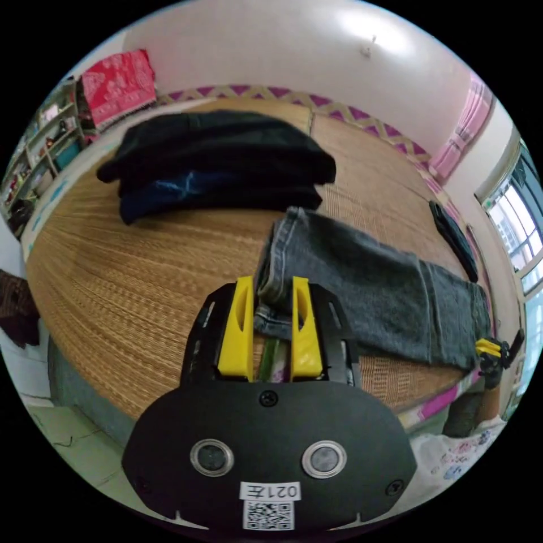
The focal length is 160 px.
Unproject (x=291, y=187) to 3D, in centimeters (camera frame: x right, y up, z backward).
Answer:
(2.9, 16.2, -26.8)

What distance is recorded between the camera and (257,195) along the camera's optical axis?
0.863 feet

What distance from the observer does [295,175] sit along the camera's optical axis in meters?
0.25

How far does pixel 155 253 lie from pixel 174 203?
0.09m

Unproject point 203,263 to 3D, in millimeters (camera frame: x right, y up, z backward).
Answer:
(-109, 17, -226)

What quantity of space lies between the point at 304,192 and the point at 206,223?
18.8 centimetres

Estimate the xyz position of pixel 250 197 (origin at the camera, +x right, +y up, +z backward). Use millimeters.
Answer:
(-45, 139, -264)

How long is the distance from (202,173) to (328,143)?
2.512ft

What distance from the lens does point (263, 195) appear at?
10.43 inches

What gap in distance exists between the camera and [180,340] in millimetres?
176

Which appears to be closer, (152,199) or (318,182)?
(152,199)

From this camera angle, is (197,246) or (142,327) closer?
(142,327)

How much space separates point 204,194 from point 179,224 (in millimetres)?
70

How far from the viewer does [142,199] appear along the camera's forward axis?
0.632ft

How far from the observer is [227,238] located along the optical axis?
25.0cm

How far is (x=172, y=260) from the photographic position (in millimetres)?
217

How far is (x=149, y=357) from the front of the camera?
0.15 meters

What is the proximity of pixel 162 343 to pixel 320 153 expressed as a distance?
0.39 m

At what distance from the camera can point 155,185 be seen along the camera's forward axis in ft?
0.62

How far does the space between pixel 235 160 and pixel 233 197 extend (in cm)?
6.6
